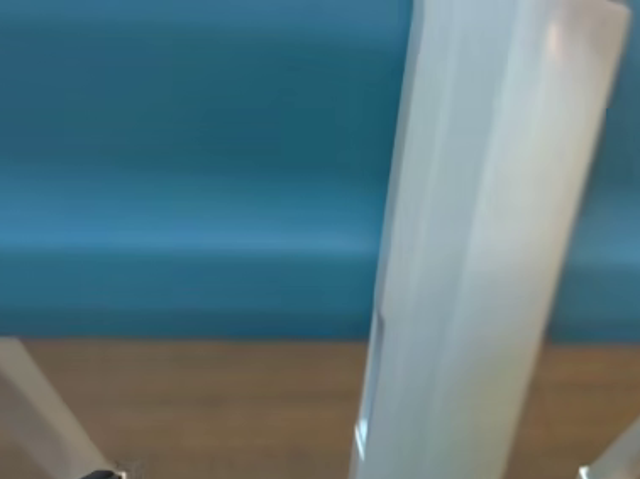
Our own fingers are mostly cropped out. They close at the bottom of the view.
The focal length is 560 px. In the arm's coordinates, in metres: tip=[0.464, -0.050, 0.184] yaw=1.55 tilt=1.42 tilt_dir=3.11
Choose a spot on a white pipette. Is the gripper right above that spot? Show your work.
White pipette: pixel (474, 288)
Where the gripper would land: below the picture
Error right in the picture ≈ 0.013 m
Error up in the picture ≈ 0.020 m
Picture right, in the arm's axes = (cos(yaw), sin(yaw)) = (cos(1.55), sin(1.55)) = (0.021, 1.000)
Picture up, in the arm's axes = (-sin(yaw), cos(yaw)) = (-1.000, 0.021)
Move = error right × picture right + error up × picture up = 0.013 × (0.021, 1.000) + 0.020 × (-1.000, 0.021) = (-0.020, 0.013) m
Target = tip + move = (0.464, -0.050) + (-0.020, 0.013) = (0.444, -0.037) m
Distance to move = √((-0.020)² + 0.013²) = 0.024 m
Lined up (within 0.02 m)? 0.024 ≥ 0.02, so no
